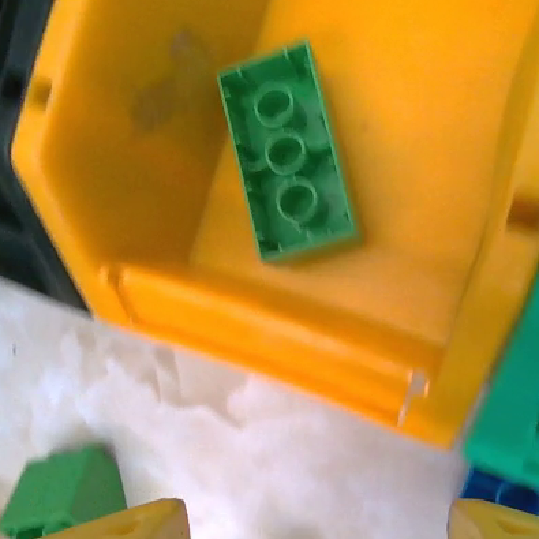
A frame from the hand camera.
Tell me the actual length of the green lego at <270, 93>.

6.3 centimeters

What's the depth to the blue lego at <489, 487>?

16.0 centimeters

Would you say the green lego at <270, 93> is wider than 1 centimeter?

yes

